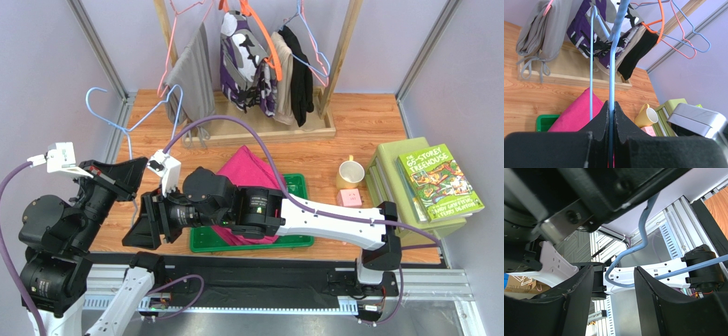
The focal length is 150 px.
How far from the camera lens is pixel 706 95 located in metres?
0.864

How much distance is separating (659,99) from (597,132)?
3.578 feet

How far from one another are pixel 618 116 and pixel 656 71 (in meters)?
1.127

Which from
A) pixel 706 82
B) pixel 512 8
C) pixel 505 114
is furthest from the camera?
pixel 706 82

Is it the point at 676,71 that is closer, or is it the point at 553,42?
the point at 553,42

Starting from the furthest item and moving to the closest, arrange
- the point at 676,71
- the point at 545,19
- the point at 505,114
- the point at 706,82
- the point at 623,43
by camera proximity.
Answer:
the point at 676,71, the point at 706,82, the point at 623,43, the point at 505,114, the point at 545,19

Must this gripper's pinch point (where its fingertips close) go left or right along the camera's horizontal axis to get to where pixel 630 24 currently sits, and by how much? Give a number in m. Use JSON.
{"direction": "right", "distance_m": 0.050}

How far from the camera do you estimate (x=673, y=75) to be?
1055 mm

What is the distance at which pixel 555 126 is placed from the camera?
1.458ft

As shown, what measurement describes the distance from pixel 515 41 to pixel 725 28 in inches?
42.04

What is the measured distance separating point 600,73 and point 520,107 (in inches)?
16.94

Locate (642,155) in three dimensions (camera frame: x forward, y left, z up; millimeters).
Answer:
(30, -5, -14)

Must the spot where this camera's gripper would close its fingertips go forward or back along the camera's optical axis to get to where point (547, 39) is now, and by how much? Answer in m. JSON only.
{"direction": "forward", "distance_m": 0.296}

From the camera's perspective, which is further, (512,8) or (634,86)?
(634,86)

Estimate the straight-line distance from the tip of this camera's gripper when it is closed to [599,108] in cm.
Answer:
42.2

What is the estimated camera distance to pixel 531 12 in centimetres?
37.9

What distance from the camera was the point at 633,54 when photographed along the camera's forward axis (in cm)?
65.4

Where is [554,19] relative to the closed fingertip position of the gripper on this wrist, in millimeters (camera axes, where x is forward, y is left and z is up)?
(248, 158, 191)

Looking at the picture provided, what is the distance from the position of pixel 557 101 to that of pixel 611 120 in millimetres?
556

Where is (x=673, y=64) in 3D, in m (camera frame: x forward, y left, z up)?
(1.074, -0.404, 0.140)

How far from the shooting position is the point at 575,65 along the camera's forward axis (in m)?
0.766

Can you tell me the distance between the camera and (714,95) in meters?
0.835

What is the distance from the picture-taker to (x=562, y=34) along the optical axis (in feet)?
1.684

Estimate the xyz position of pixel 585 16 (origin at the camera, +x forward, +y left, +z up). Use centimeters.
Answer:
(56.3, 11.3, 25.4)

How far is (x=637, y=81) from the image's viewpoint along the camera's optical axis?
1039mm

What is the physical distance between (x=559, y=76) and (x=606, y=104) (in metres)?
0.528

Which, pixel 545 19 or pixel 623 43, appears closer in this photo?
pixel 545 19
